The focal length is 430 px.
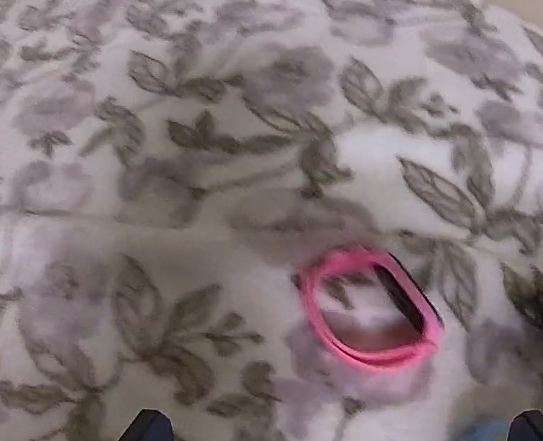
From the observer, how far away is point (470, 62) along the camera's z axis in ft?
0.905

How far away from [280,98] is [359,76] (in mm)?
54

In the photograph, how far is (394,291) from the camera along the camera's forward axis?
0.624 feet

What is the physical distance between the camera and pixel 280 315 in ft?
0.651

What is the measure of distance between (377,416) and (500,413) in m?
0.061

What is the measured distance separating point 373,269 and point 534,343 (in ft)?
0.302

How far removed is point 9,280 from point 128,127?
11.8 centimetres

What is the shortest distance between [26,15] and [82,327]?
1.190ft

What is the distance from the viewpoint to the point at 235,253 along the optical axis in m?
0.212

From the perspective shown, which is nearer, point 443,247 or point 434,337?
point 434,337

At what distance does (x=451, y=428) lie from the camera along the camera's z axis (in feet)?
0.546

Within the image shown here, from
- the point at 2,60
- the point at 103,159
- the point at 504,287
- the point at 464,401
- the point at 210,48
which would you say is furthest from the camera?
the point at 2,60

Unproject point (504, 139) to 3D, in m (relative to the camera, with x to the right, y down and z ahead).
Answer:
(0.141, -0.055, 0.237)

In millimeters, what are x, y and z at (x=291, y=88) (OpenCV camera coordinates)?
(11, -85, 268)

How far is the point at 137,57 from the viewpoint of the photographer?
0.984ft

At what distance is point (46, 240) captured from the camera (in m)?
0.224

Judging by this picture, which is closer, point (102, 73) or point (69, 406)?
point (69, 406)

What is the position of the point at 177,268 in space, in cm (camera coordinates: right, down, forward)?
(-4.7, 2.3, 21.2)

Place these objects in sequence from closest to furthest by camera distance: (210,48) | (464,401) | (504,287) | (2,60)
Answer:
(464,401) < (504,287) < (210,48) < (2,60)

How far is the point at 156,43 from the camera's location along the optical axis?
1.006 feet

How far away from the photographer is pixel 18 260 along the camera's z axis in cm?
22.3

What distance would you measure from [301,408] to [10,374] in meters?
0.160

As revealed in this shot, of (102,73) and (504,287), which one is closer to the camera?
(504,287)
